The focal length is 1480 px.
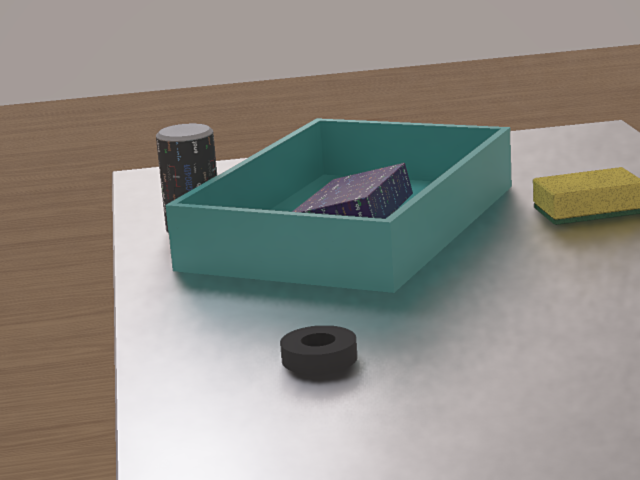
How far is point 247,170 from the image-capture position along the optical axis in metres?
1.730

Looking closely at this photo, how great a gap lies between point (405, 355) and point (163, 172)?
1.548 ft

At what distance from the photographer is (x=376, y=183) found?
1.617m

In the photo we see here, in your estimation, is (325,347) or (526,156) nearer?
(325,347)

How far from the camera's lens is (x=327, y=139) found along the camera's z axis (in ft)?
6.242

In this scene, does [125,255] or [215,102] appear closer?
[125,255]

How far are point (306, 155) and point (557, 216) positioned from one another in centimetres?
35.8

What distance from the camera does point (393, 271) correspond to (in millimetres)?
1494

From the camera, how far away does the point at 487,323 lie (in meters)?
1.405

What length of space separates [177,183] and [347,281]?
0.909 ft

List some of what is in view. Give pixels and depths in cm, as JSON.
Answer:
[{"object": "sponge", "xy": [587, 195], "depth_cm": 166.7}]

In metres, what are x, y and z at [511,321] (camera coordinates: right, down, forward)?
(0.181, 0.077, 1.406)

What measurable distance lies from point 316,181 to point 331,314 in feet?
1.515

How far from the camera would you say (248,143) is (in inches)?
211.11

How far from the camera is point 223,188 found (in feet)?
5.516

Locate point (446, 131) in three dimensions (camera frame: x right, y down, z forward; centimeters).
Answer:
(15.6, -13.4, 182.8)

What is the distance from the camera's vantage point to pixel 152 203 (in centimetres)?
186.0

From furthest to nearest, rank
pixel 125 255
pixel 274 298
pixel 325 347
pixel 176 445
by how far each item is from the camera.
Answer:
pixel 125 255 > pixel 274 298 > pixel 325 347 > pixel 176 445
